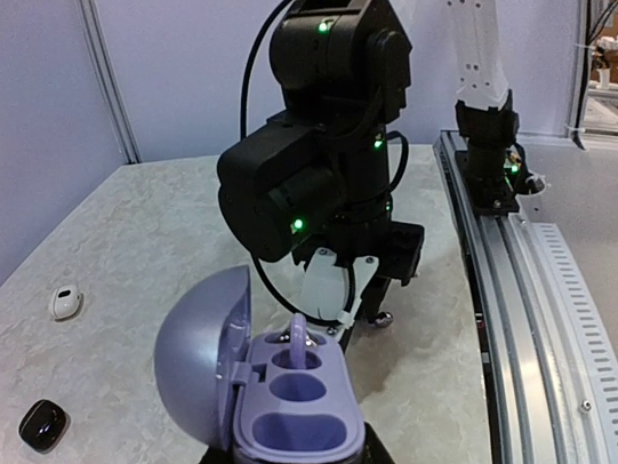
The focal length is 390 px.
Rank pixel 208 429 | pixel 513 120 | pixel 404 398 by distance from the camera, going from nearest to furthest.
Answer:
pixel 208 429 < pixel 404 398 < pixel 513 120

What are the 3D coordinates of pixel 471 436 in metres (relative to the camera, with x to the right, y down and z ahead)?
(0.131, 0.161, 0.263)

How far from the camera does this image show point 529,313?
1.160 ft

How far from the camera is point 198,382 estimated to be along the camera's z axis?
62 millimetres

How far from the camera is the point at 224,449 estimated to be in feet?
0.216

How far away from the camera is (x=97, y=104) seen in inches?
30.72

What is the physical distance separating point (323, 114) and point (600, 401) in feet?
1.087

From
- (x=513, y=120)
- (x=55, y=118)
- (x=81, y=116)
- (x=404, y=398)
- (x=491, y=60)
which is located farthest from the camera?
(x=81, y=116)

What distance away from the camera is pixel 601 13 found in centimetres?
51.4

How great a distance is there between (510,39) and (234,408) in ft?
2.562

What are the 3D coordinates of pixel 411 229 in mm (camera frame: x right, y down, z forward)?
(88, -3, 326)

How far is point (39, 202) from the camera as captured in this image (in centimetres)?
62.2

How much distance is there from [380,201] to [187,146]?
0.710 m

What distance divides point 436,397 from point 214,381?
0.291 m

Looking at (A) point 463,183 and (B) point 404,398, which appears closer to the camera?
(B) point 404,398

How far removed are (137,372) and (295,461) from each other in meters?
0.358

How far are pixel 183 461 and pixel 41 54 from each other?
765mm

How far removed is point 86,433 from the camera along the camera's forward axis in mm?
294

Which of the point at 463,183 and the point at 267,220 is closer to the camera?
the point at 267,220

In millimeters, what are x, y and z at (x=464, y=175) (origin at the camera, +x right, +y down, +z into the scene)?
(242, -88, 570)

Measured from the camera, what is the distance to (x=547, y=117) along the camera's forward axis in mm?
679

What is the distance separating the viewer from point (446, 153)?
68.1 cm
